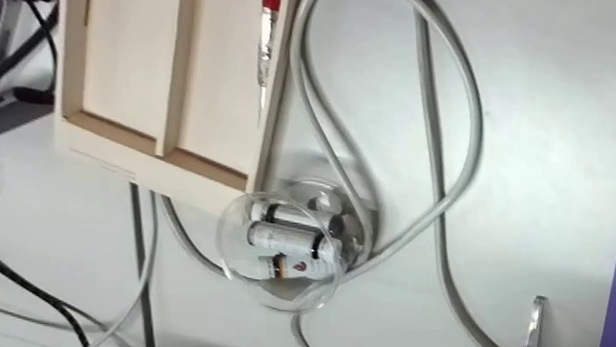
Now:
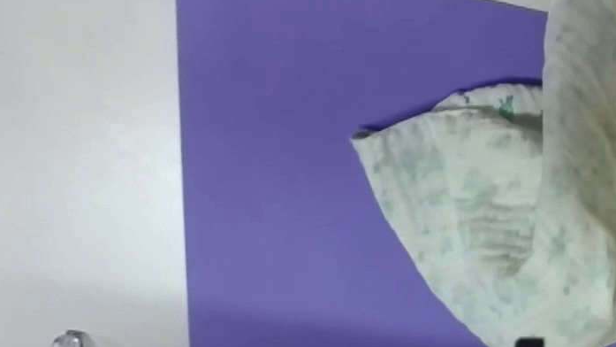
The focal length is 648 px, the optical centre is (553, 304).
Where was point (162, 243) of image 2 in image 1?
[605, 246]
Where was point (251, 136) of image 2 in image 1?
out of view
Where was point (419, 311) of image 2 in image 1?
out of view
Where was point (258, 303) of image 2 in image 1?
out of view
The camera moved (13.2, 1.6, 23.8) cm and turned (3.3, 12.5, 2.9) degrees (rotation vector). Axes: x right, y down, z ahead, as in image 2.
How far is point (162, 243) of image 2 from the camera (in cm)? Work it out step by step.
In image 1: (605, 246)
Lens distortion: small
With the camera's turn undone = (605, 246) rotated by (-3.3, -12.5, -2.9) degrees = (461, 284)
Shift in x = 461 - 162 = 299 px
Pixels from centre = 461 - 553 = -92 px
Depth = (focal length * move right - pixels from centre * move ahead) / shift = (648 * 13.2 - (-92) * 23.8) / 299 = (8553.6 - (-2189.6)) / 299 = 10743.2 / 299 = 35.9 cm
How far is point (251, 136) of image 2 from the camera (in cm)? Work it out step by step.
In image 1: out of view, so can't triangulate
Estimated depth ≈ 34.1 cm
